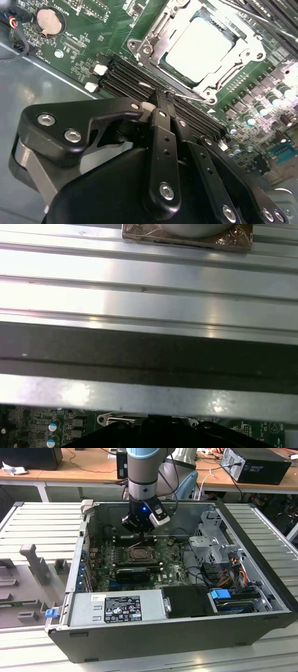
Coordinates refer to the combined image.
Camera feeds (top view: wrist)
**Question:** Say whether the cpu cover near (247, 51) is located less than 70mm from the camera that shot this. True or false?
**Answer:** False.

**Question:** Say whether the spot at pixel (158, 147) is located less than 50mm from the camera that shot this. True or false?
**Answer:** False.

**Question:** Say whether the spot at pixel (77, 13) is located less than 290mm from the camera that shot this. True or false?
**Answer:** True.

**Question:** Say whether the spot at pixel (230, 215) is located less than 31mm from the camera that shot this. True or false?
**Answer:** False.

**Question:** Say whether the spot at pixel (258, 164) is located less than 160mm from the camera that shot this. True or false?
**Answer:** False.

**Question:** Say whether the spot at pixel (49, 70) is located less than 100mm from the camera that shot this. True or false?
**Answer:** False.

